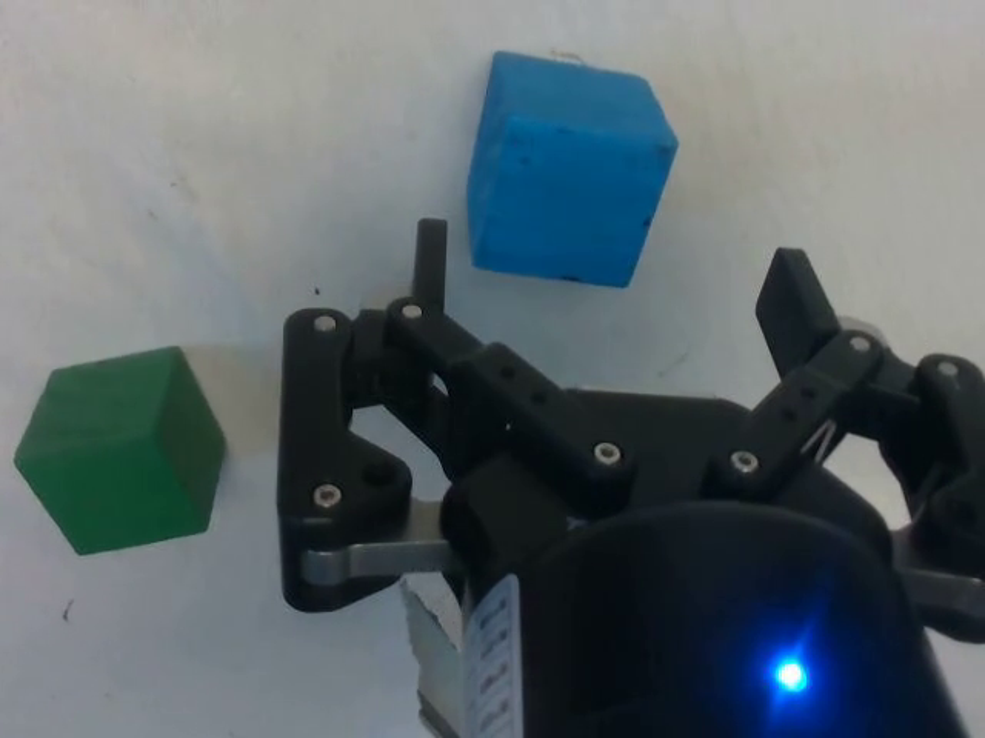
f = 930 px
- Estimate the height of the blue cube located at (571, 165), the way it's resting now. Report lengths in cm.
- 5.1 centimeters
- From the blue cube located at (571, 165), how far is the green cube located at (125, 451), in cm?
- 17.5 centimeters
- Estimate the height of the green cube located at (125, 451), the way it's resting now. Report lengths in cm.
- 5.0 centimeters
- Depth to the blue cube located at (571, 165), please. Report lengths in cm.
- 26.0 centimeters
